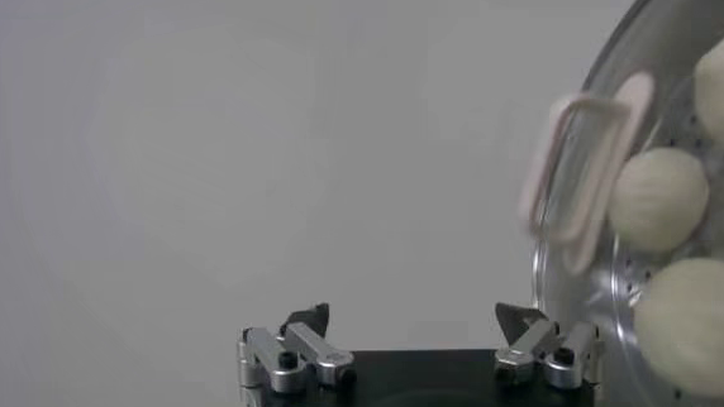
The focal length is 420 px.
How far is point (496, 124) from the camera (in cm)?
54.3
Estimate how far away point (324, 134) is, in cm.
54.9
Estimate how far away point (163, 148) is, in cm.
55.7
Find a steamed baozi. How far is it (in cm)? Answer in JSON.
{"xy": [658, 200], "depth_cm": 28.5}
